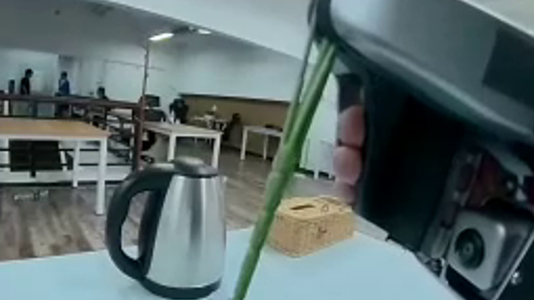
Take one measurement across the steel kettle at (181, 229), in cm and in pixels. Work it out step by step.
True size ~ 19.1 cm
Opposite edges: (105, 229), (225, 229)
Size in the image = 225 - 105 = 120 px
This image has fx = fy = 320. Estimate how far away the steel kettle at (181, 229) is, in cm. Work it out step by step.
Depth = focal length * true size / size in the image = 320 * 19.1 / 120 = 50.9 cm
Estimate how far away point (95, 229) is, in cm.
229.1
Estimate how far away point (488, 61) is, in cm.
6.9
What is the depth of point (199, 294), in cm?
49.3
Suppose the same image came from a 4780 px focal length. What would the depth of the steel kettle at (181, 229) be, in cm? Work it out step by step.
Depth = focal length * true size / size in the image = 4780 * 19.1 / 120 = 760.8 cm
